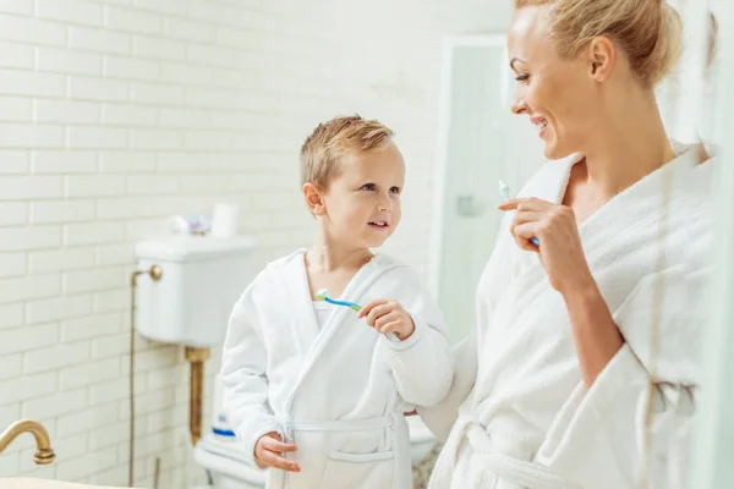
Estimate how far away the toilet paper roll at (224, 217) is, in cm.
262.1
